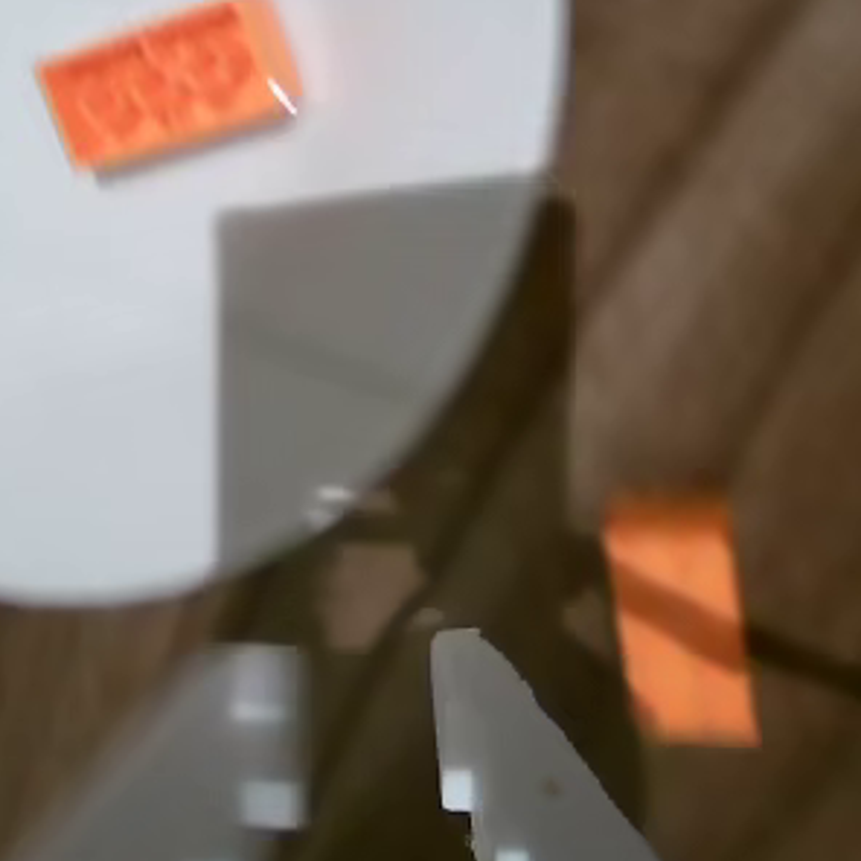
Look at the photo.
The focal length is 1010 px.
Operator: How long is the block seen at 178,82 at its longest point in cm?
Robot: 3.8 centimetres
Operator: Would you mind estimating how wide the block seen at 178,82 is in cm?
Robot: 1.8 centimetres
